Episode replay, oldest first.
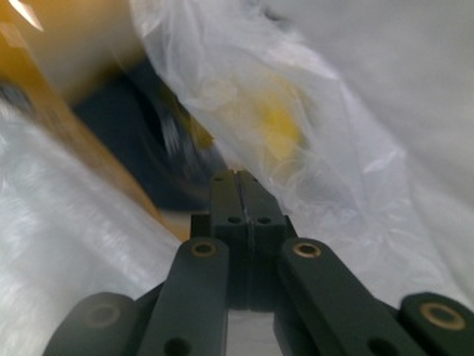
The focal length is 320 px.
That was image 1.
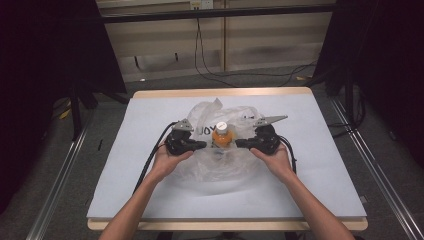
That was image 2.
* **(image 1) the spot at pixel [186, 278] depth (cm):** 6.0
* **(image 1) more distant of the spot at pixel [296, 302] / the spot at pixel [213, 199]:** spot at pixel [213, 199]
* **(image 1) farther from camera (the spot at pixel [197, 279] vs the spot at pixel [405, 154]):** spot at pixel [405, 154]
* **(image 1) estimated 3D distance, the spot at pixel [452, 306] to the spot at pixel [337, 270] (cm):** 1.9
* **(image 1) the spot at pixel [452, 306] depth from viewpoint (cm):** 5.8
